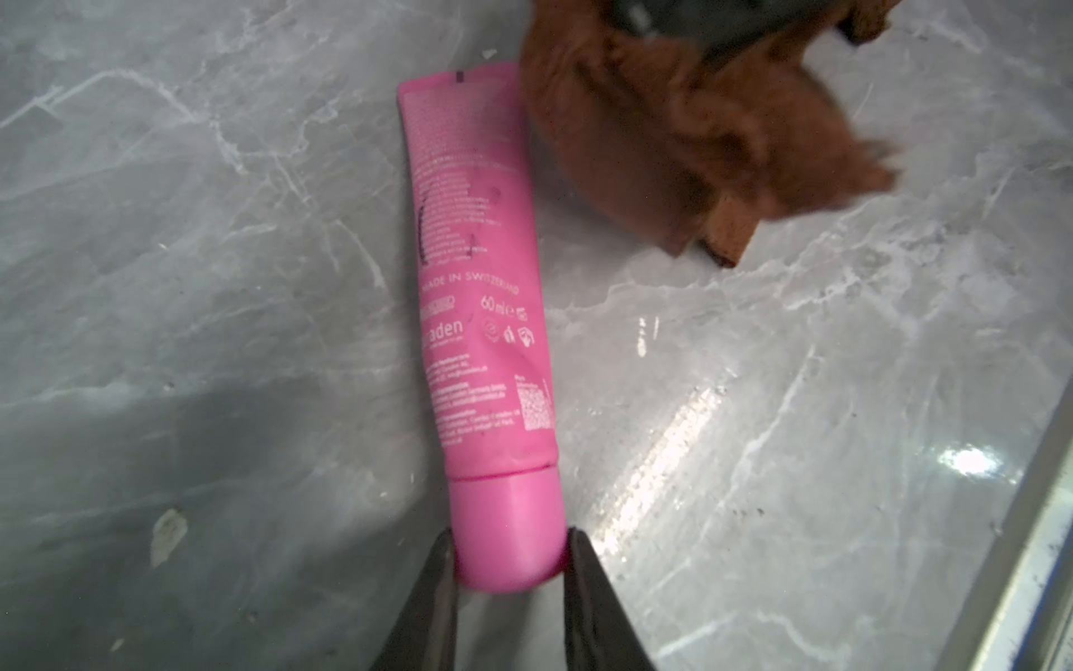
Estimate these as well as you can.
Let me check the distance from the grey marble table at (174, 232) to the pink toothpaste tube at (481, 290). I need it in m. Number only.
0.102

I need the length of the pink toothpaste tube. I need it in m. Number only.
0.149

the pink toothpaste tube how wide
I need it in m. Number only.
0.036

